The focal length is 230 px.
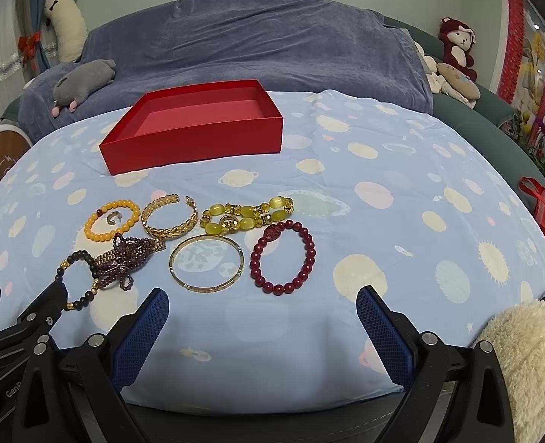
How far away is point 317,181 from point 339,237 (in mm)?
81

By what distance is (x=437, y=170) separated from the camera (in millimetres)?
305

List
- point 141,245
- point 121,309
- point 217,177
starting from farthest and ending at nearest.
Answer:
point 217,177 > point 141,245 > point 121,309

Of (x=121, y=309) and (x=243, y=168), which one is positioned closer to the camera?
(x=121, y=309)

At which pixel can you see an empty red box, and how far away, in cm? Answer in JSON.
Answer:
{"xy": [194, 142], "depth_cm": 26.1}

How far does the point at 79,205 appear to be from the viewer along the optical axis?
0.220 meters

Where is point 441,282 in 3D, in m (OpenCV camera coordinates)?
(0.156, 0.055, 0.169)

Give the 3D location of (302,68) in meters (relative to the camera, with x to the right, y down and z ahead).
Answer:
(0.152, -0.740, 0.950)

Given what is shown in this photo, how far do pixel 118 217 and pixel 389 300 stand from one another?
10.55 inches

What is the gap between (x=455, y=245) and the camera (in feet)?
0.655

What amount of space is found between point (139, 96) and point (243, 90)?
0.675m

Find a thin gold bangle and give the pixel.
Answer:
(205,287)

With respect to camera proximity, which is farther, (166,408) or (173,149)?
(173,149)

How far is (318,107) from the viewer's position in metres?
0.431

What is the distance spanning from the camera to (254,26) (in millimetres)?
974

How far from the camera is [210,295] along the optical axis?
0.162 metres

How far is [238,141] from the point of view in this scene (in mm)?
273

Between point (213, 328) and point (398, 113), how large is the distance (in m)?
0.604

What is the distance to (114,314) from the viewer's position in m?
0.141

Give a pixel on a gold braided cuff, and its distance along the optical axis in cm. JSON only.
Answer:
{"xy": [160, 233], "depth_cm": 18.8}
